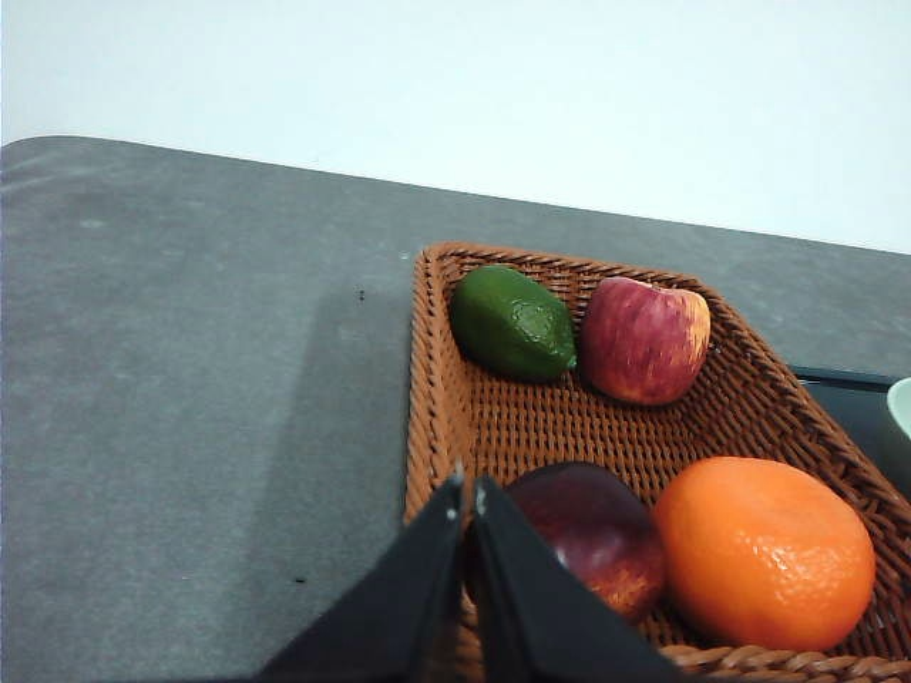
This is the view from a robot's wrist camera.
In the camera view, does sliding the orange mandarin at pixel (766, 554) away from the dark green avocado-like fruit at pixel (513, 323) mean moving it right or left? right
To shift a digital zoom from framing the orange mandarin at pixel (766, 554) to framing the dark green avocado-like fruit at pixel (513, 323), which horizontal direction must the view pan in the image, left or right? left
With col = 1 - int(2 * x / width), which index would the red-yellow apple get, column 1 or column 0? column 0
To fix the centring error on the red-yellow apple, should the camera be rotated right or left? right
